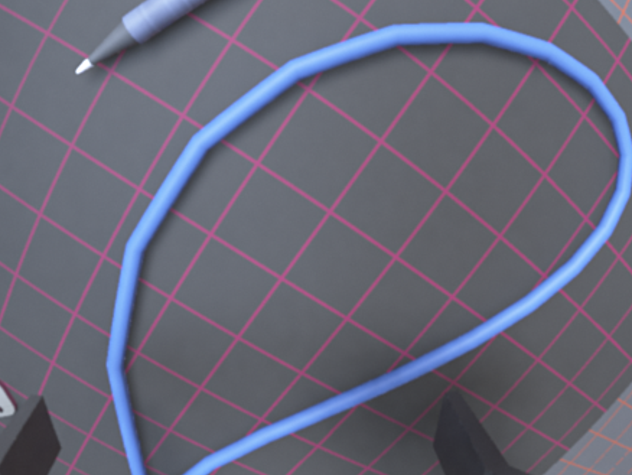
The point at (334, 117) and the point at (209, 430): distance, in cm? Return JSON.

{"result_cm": 12.4}

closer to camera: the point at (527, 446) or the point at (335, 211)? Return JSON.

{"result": "point at (335, 211)"}

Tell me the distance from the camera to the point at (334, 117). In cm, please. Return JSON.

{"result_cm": 13.1}

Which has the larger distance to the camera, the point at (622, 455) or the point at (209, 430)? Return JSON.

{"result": "point at (622, 455)"}

